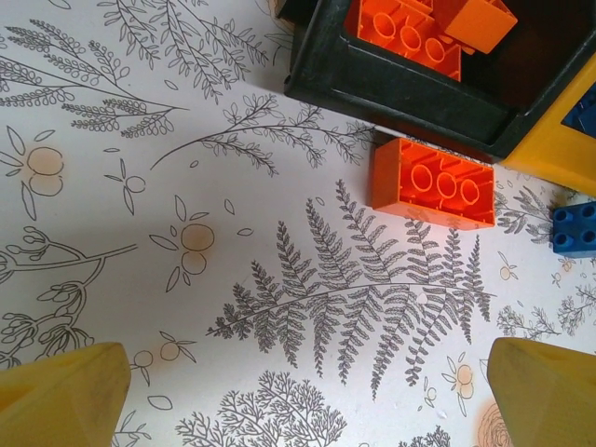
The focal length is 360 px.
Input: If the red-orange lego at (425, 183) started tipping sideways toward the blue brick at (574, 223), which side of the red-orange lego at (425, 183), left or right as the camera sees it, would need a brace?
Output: right
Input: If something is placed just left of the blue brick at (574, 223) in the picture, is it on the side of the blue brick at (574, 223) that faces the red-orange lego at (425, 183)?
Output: yes
